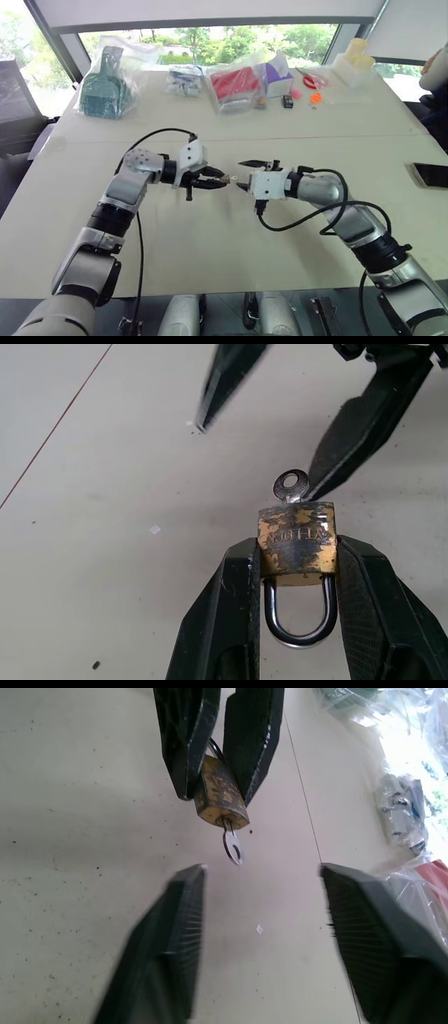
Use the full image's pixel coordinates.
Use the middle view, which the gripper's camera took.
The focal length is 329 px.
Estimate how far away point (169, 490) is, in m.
0.187
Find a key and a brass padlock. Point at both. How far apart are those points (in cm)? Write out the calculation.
Key: at (291, 485), depth: about 11.1 cm
Brass padlock: at (296, 544), depth: about 9.4 cm
Offset across the image: about 1.9 cm
Depth offset = 11.1 - 9.4 = 1.7 cm
Total distance = sqrt(offset across the image^2 + depth offset^2) = sqrt(1.9^2 + 1.7^2) = 2.5 cm
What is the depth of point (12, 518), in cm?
18.1
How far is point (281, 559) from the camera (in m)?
0.092
